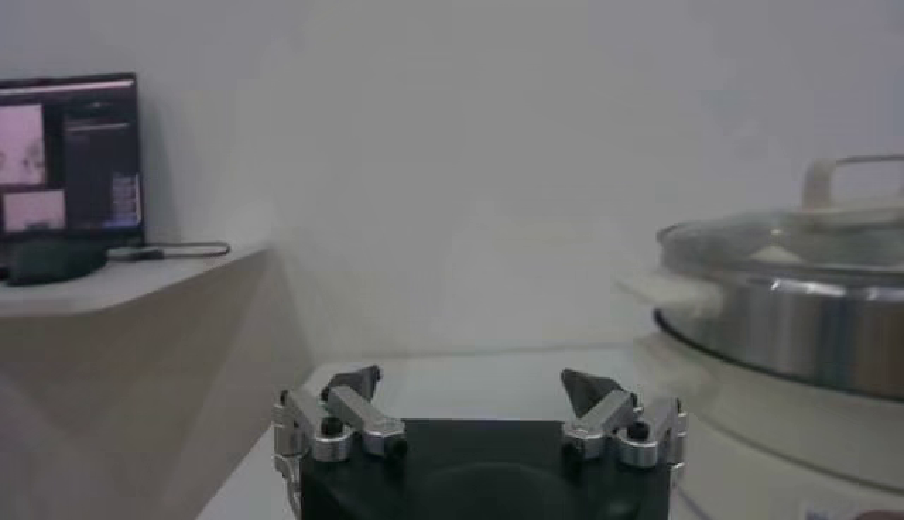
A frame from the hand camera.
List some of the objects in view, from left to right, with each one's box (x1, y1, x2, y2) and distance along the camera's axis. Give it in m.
1. black computer monitor: [0, 73, 144, 257]; 0.677 m
2. black cable: [107, 240, 232, 261]; 0.591 m
3. white electric cooking pot: [623, 155, 904, 493]; 0.279 m

